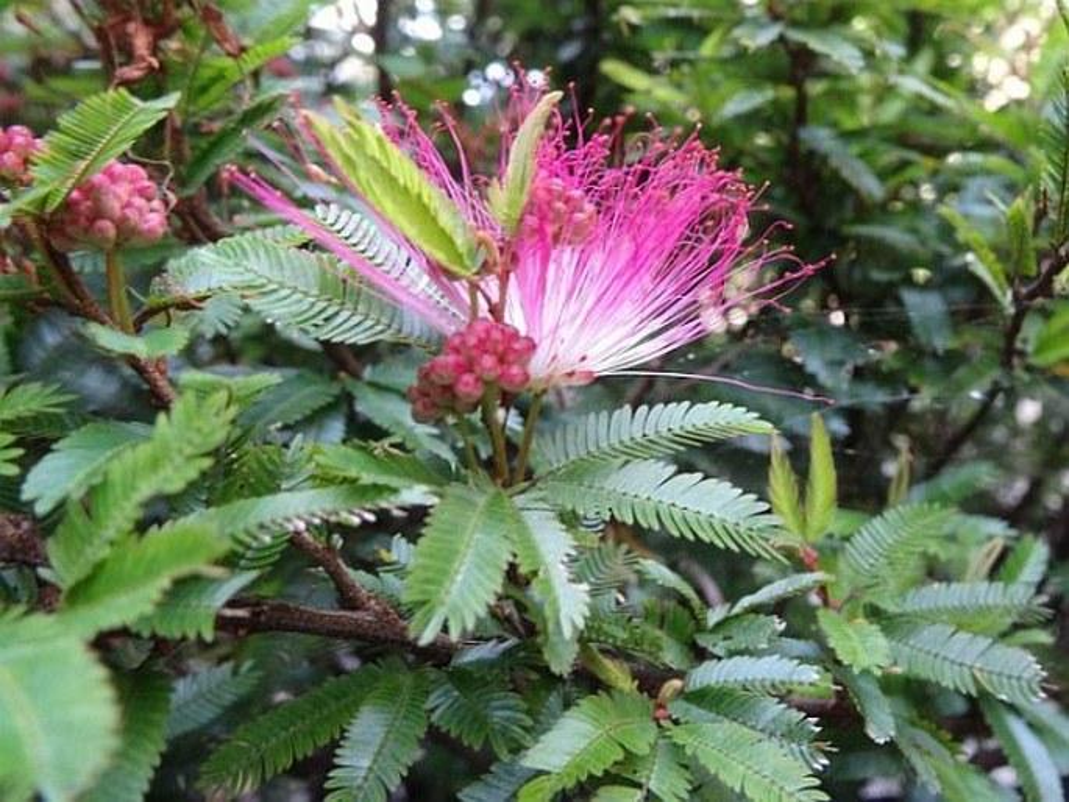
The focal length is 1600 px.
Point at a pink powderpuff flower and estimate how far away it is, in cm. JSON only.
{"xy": [578, 245], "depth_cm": 18.3}
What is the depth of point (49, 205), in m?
0.174
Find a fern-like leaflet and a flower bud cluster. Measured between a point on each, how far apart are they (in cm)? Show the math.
Fern-like leaflet: pixel (643, 432), depth ≈ 18.5 cm
Flower bud cluster: pixel (472, 369), depth ≈ 17.2 cm
Gap across the image ≈ 2.1 cm
Depth gap = 18.5 − 17.2 = 1.3 cm
Straight-line distance = √(gap across the image² + depth gap²) = √(2.1² + 1.3²) = 2.5 cm
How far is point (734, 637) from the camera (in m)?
0.203
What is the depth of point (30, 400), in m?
0.179
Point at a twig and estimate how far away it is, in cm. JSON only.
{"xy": [336, 571], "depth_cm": 18.4}
